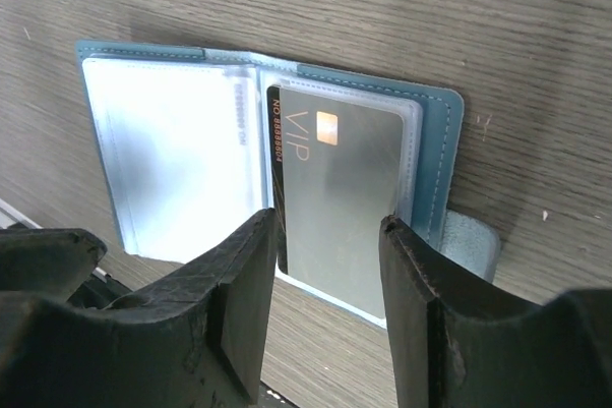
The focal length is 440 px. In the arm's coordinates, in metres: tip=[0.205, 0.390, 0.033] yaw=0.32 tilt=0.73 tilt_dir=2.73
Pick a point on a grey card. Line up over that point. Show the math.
Grey card: at (342, 135)
Where the gripper would land: (345, 210)
Gap right in the image ≈ 0.000 m
Gap up in the image ≈ 0.028 m
Image right, in the arm's axes = (cos(yaw), sin(yaw)) = (cos(0.32), sin(0.32)) = (0.949, 0.315)
Image up, in the arm's axes = (-sin(yaw), cos(yaw)) = (-0.315, 0.949)
Move = gap right * image right + gap up * image up = 0.000 * (0.949, 0.315) + 0.028 * (-0.315, 0.949) = (-0.009, 0.027) m
Goal = tip + move = (0.205, 0.390) + (-0.009, 0.027) = (0.196, 0.417) m
Distance to move = sqrt((-0.009)^2 + 0.027^2) = 0.028 m
Already lined up (within 0.02 m)? 0.028 >= 0.02, so no
